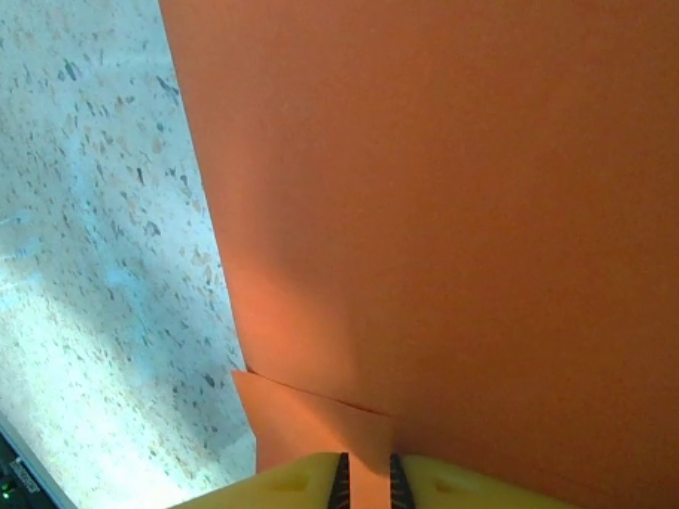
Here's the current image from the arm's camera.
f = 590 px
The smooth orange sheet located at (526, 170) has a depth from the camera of 6 cm.
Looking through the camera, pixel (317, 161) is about 8 cm away.
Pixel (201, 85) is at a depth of 9 cm.
